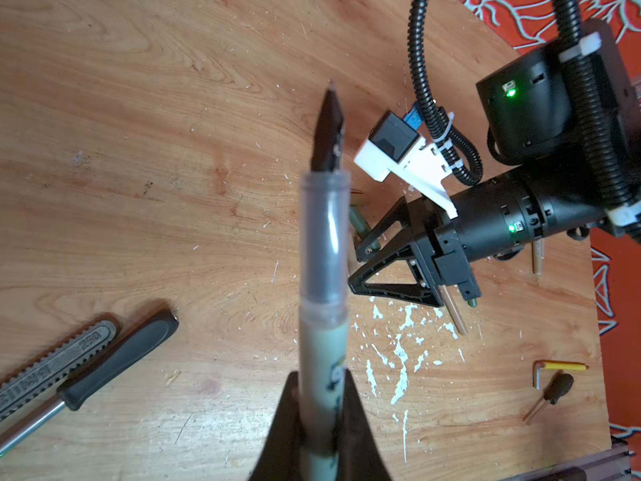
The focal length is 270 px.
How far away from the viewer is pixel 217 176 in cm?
24.8

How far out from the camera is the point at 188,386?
8.67 inches

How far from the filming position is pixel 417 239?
0.210m

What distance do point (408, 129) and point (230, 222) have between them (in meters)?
0.169

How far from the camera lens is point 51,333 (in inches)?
7.23

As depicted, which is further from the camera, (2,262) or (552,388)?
(552,388)

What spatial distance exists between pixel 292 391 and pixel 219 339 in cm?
17.5

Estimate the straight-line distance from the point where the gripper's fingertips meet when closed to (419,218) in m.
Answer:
0.171

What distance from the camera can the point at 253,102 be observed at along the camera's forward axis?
10.71 inches

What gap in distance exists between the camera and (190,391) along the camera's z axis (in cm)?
22.1

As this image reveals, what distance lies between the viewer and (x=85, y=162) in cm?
20.1

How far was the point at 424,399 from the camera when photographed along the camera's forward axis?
33.8 centimetres

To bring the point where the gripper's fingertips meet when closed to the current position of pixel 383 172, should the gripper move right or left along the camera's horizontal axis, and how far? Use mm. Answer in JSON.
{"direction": "right", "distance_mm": 54}

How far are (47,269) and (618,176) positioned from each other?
37.6 cm

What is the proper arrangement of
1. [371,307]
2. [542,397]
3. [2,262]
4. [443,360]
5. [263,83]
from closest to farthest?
[2,262] → [263,83] → [371,307] → [443,360] → [542,397]

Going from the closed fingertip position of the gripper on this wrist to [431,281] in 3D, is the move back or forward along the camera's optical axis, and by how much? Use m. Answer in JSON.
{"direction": "forward", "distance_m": 0.127}

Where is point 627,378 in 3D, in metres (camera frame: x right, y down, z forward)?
(0.656, 0.275, 0.603)

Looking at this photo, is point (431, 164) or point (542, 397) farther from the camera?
point (542, 397)

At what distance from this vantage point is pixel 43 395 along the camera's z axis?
0.173 metres

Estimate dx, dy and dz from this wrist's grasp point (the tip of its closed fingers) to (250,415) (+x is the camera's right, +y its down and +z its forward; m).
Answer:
(-0.058, 0.096, 0.146)

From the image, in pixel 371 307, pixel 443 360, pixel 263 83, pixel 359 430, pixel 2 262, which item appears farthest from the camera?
pixel 443 360

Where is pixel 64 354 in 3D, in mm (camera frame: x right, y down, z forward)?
(-172, 71, 179)

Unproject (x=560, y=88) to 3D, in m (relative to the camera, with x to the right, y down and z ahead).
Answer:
(0.152, -0.090, 0.171)

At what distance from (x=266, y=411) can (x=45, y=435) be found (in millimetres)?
152

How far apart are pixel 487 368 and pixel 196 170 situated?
1.478 ft

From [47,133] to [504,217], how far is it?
0.348 meters

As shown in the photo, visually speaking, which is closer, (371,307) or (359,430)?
(359,430)
